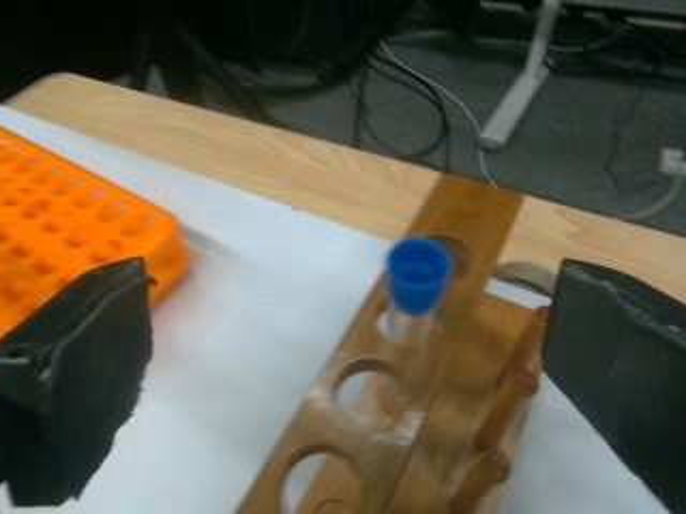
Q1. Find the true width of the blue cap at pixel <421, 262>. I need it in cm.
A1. 1.5

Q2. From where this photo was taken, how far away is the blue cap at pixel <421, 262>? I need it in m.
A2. 0.122

